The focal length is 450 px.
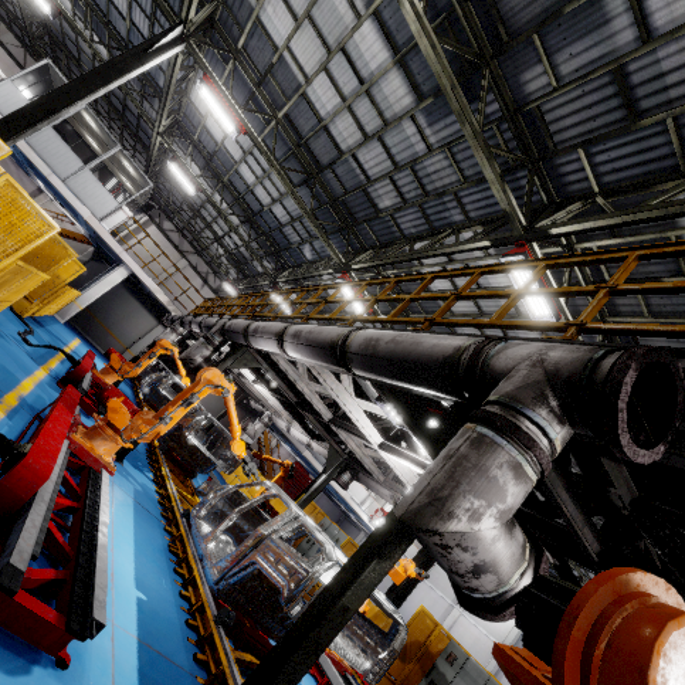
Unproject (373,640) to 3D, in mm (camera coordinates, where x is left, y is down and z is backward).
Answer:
(-419, 3874, -5733)

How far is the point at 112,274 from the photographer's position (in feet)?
72.4

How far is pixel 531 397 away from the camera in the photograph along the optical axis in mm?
2411

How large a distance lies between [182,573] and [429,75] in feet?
32.1

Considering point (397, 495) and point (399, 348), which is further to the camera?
point (397, 495)

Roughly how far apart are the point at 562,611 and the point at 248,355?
381 inches

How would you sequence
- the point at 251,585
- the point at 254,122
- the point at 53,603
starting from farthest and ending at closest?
1. the point at 254,122
2. the point at 251,585
3. the point at 53,603

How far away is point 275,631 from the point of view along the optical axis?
614cm

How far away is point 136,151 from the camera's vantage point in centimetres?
2620

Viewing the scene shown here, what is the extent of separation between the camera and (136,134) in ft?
83.9

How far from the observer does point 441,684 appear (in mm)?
10436

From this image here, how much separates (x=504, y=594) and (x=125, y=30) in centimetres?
2203

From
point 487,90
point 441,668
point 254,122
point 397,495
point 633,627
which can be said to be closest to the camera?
point 633,627

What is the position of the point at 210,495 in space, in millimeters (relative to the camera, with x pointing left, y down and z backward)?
(2242, 2655, -7899)

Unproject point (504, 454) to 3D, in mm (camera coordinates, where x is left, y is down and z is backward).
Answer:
(-842, 583, -2274)

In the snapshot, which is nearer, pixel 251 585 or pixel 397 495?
pixel 251 585

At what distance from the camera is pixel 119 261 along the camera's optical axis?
25142mm

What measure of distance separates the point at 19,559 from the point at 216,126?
1761 cm

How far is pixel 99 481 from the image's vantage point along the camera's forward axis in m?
6.42

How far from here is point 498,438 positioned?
2319 mm

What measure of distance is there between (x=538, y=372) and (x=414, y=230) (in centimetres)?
1085

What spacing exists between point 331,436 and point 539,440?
9.55 metres

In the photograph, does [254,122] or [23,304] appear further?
[254,122]
